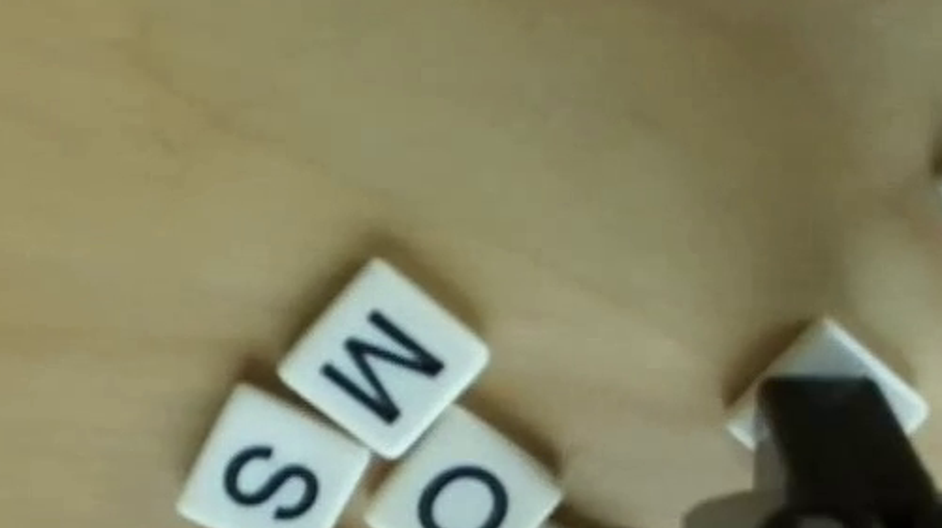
Input: Do you know how wide the white tile near (x=384, y=361) is? (in cm) Roughly is fine. Tell me briefly.
Output: Around 2 cm, I'd say.
Input: Tell me the distance from the camera to the white tile near (x=384, y=361). (in cm) Roughly is fine. Tell me briefly.
Output: Estimated at 16 cm.
